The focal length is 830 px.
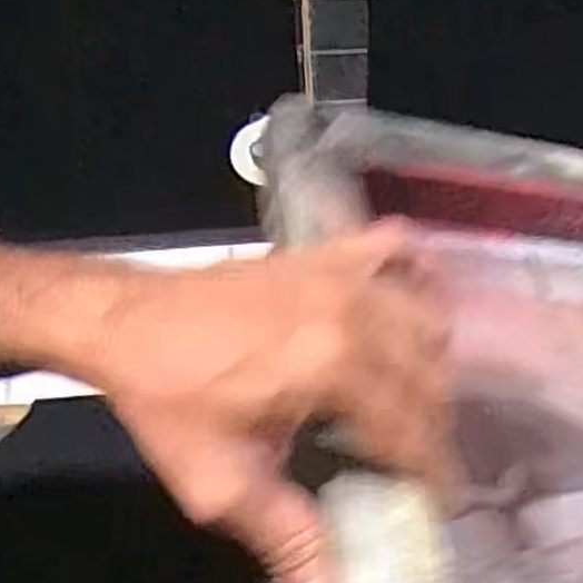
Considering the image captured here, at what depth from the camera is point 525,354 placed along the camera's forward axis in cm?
41.6

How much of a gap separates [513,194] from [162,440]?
257 mm

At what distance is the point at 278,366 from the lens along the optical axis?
27.0cm

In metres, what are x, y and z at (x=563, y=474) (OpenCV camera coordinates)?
(0.127, 0.084, 0.382)

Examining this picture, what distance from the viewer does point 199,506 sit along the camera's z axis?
28.2 cm

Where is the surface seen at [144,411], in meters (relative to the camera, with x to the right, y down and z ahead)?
(-0.048, 0.038, 0.279)

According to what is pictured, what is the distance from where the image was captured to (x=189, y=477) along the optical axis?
28.0 centimetres

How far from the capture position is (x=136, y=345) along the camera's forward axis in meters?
0.285

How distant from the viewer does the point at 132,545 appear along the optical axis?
1.892 feet

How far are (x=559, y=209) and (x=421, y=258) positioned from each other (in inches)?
6.42

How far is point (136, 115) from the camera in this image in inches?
57.43

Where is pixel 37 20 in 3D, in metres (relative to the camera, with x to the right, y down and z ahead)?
(-0.409, -0.443, 1.352)

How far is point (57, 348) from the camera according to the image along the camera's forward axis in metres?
0.294

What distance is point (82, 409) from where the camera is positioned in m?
0.630
